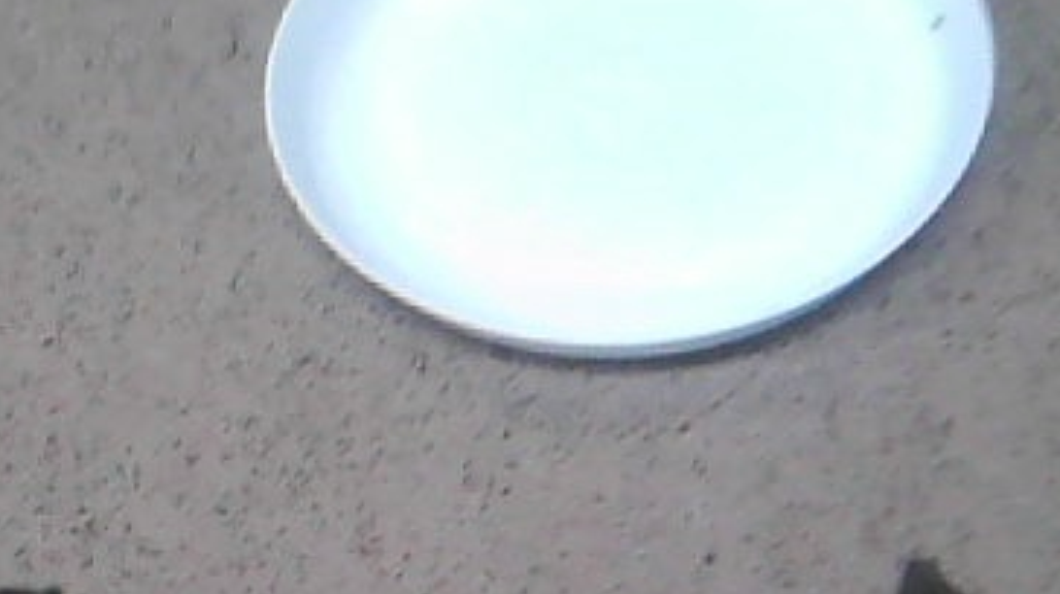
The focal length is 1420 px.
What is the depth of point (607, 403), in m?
0.329
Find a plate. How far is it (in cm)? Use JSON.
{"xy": [627, 85], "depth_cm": 38.1}
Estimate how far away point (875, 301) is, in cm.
33.5
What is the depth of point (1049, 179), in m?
0.348
